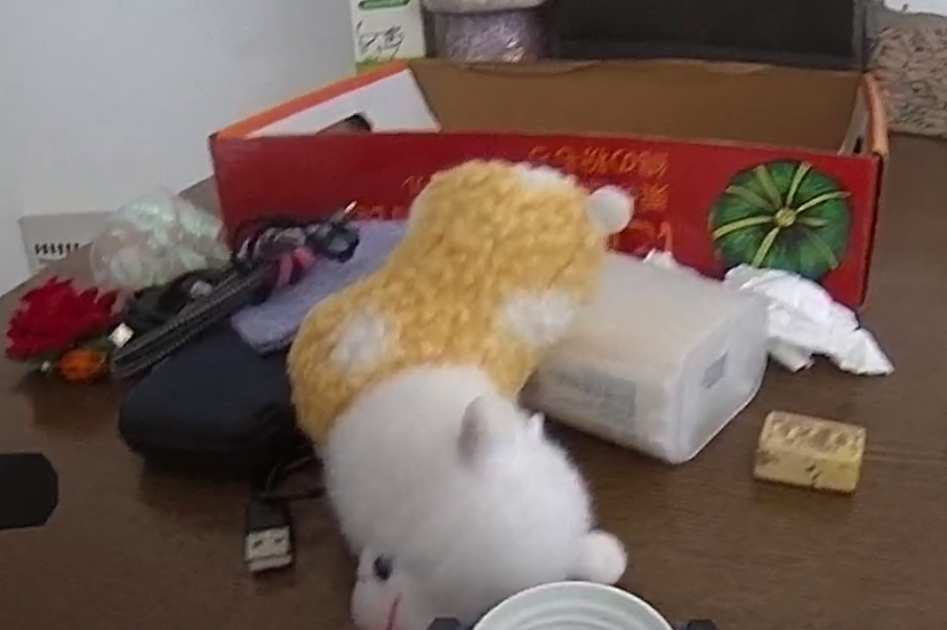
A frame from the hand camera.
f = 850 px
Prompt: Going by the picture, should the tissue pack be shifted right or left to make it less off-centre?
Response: Left.

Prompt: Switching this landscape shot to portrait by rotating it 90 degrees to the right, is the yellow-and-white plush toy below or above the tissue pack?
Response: Above.

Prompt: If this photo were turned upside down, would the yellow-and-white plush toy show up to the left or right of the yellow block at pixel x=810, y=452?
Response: Right.

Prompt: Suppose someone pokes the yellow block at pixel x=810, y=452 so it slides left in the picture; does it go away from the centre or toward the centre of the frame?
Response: Toward the centre.

